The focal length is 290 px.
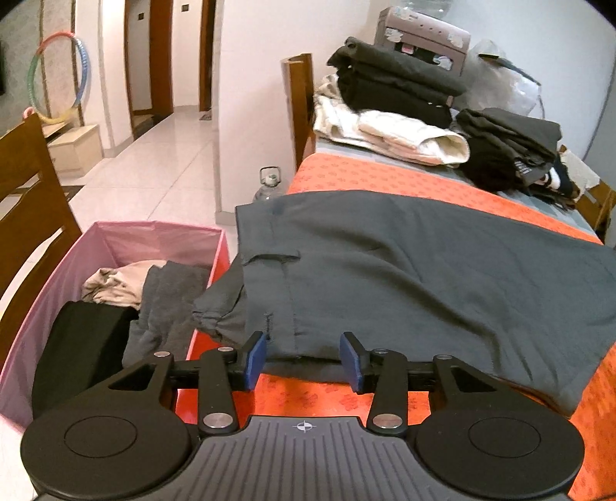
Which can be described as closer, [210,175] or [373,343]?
[373,343]

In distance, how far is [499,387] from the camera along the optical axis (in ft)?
0.213

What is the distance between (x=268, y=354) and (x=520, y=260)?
0.331 metres

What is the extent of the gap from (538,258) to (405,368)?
0.377 m

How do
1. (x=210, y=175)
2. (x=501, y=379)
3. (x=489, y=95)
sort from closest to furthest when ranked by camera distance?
(x=501, y=379), (x=489, y=95), (x=210, y=175)

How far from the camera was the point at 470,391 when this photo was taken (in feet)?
0.242

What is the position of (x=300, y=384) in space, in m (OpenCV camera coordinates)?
(-0.003, 0.078, 0.185)

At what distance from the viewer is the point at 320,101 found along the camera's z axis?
527 millimetres

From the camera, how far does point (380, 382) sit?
0.258 feet

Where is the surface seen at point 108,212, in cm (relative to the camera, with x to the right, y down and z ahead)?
(-126.2, -36.0, 152.3)

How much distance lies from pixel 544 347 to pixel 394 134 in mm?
396

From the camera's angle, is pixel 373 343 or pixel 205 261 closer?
pixel 373 343

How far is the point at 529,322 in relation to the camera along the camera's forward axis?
9.02 inches

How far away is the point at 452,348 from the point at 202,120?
10.610ft

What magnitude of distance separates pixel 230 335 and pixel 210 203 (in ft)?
5.157

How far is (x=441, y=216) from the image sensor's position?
0.320m

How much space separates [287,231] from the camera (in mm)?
267

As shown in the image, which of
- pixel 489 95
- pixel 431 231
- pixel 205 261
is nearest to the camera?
pixel 431 231

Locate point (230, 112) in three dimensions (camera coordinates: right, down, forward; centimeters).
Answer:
(-31.6, -66.1, 107.3)

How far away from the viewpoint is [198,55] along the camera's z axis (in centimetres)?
247.3

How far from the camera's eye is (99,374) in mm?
298

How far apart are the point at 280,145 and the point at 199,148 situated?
1.363 m

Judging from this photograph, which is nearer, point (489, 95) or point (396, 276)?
point (396, 276)
